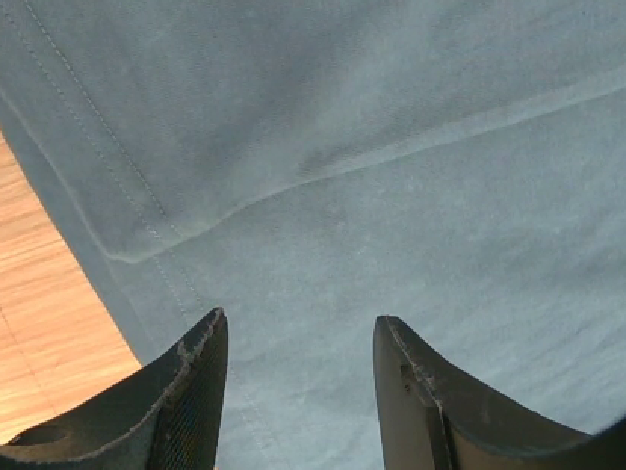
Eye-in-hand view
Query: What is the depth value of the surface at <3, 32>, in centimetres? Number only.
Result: 16
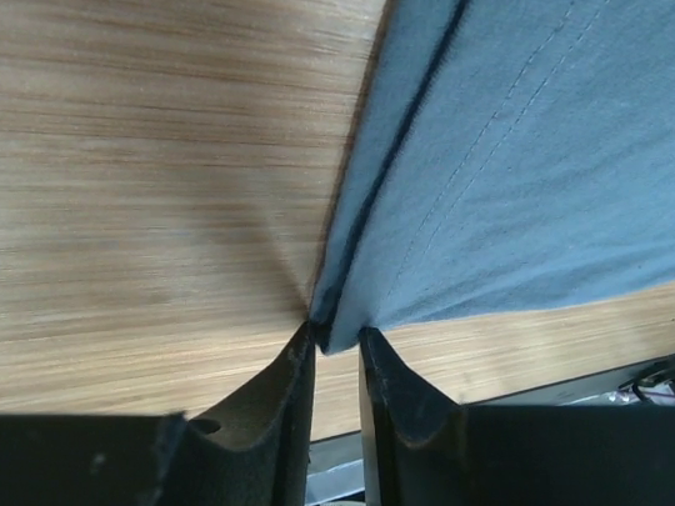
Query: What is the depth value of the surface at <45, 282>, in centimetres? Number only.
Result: 10
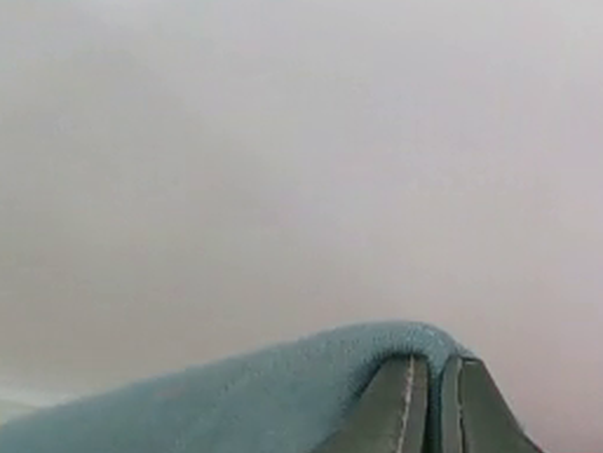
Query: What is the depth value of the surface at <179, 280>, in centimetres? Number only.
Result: 78
